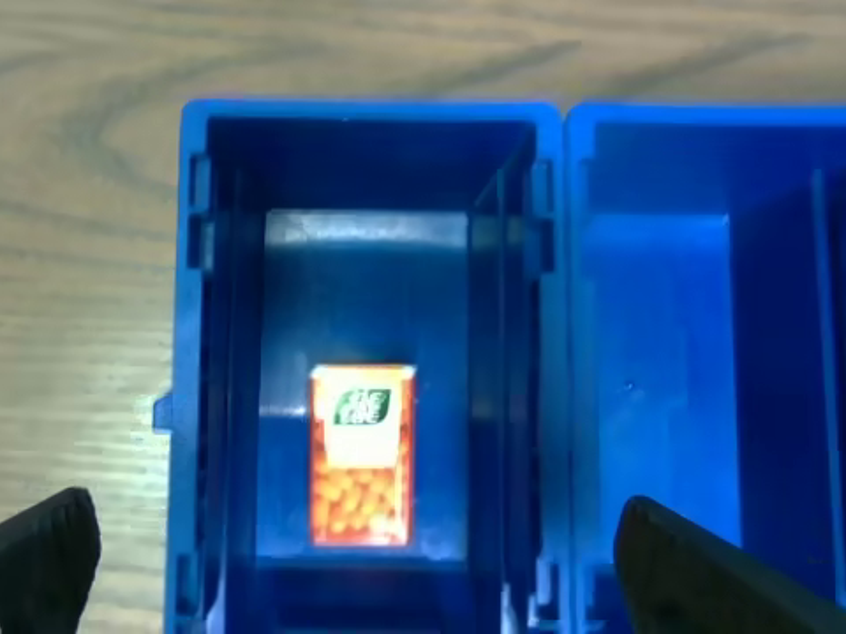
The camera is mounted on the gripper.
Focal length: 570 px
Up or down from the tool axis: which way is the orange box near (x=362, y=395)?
down
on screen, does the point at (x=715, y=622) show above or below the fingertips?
below
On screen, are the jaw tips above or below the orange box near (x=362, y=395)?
below
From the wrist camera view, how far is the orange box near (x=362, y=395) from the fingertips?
98 millimetres
